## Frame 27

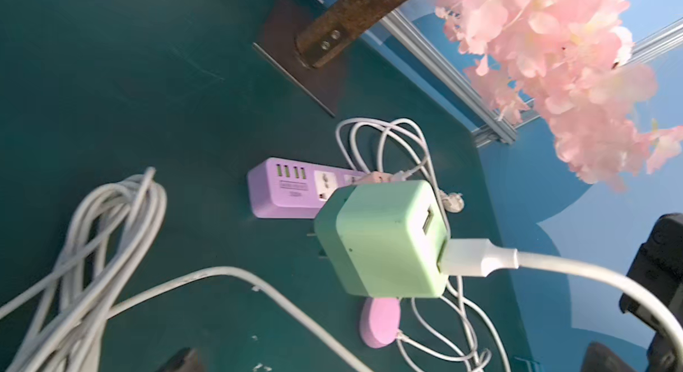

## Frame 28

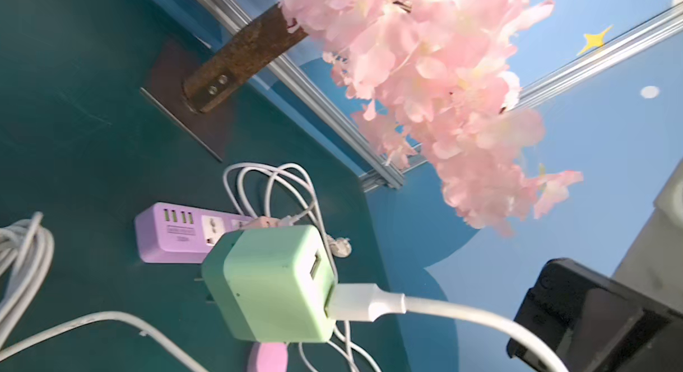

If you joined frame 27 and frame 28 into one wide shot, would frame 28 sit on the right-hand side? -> Yes
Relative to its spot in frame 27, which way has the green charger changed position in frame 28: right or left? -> Left
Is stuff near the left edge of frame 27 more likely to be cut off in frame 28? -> Yes
